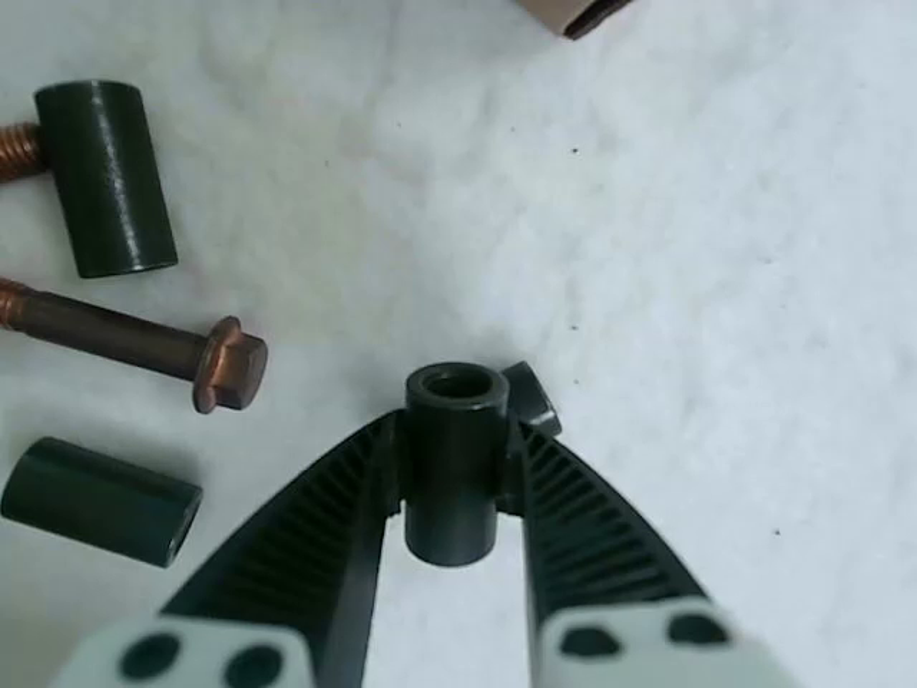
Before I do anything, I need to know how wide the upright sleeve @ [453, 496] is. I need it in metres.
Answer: 0.018 m
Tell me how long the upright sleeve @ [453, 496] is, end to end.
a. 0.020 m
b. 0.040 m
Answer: b.
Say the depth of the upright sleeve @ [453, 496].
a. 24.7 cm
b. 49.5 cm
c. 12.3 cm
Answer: c.
